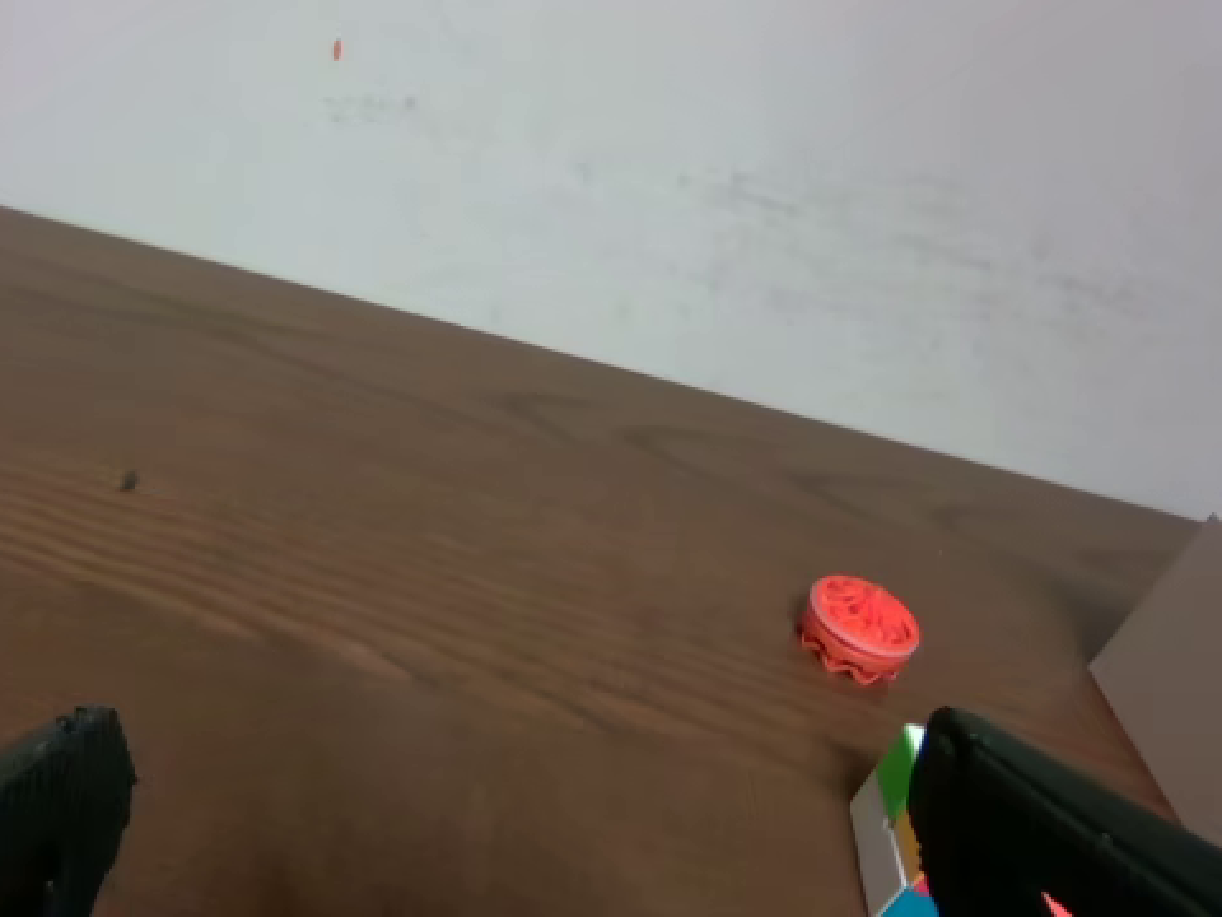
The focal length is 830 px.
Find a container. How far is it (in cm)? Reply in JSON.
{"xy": [1215, 666], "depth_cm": 35.0}
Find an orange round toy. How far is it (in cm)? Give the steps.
Location: (859, 627)
Edges: (805, 604), (909, 656)
Apparent span = sqrt((909 - 805)^2 + (656 - 604)^2) = 116 px
True span ≈ 5.0 cm
Distance from the camera = focal length * true span / apparent span = 830 * 5.0 / 116 = 35.8 cm
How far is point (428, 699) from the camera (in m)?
0.319
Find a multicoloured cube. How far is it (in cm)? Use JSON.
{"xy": [887, 813], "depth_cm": 28.6}
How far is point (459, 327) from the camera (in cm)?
61.6
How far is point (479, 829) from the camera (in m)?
0.276
